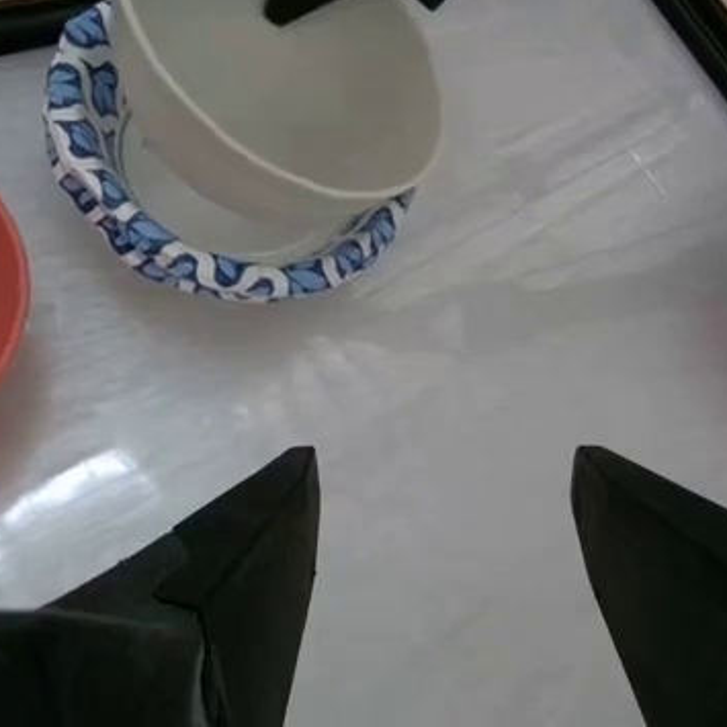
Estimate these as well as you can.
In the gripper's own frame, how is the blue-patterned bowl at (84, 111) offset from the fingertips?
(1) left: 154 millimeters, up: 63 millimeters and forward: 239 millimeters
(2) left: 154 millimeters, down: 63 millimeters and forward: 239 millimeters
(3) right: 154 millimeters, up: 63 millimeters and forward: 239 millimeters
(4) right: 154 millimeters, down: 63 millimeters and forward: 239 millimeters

(1) left: 154 millimeters, up: 63 millimeters and forward: 239 millimeters

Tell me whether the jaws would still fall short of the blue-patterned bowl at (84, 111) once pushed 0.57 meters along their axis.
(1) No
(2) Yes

(1) No

